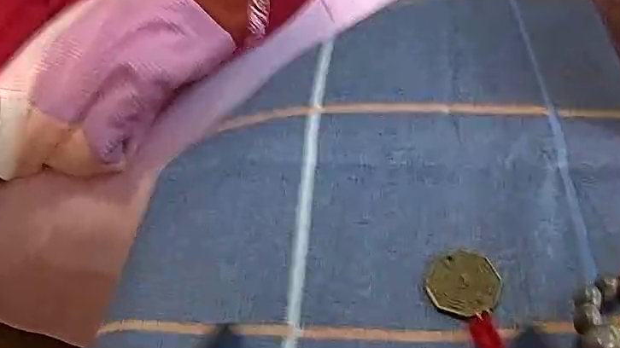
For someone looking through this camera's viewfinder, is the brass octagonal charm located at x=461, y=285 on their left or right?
Right.

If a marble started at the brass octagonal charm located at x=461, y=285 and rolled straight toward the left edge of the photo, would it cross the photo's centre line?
Yes.

